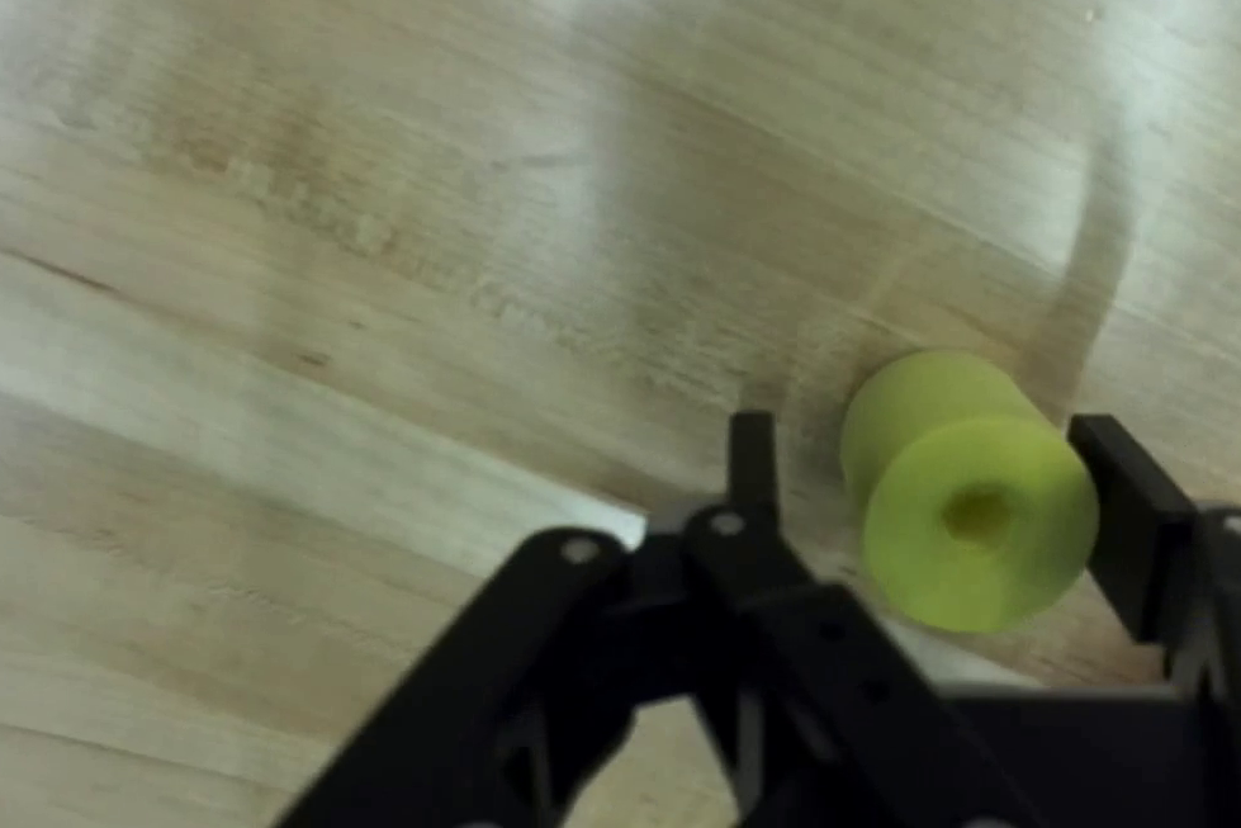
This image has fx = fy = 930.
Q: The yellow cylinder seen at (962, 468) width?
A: Around 3.6 centimeters, I'd say.
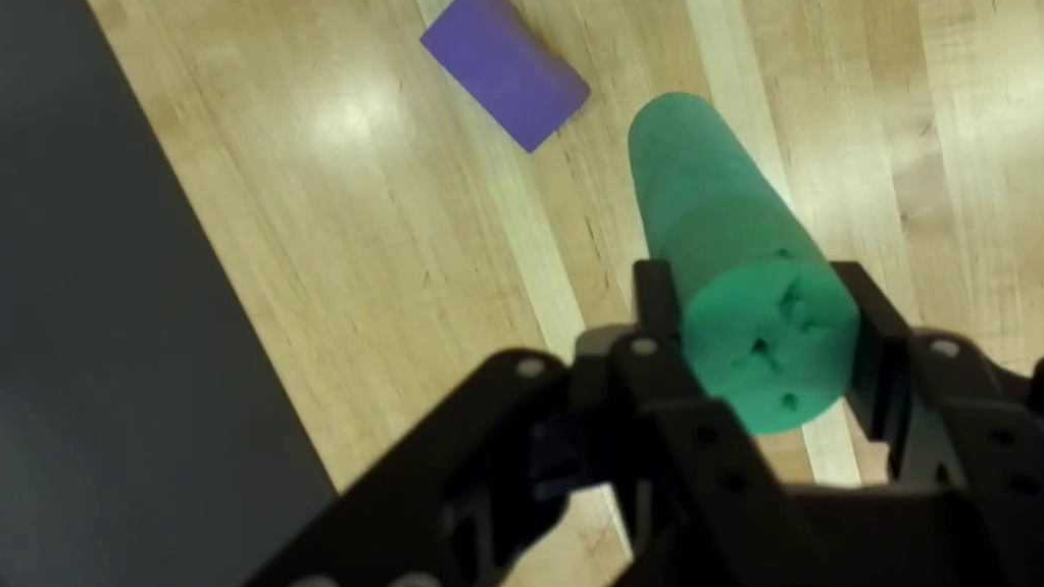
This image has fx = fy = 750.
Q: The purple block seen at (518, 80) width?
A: Around 4.0 centimeters, I'd say.
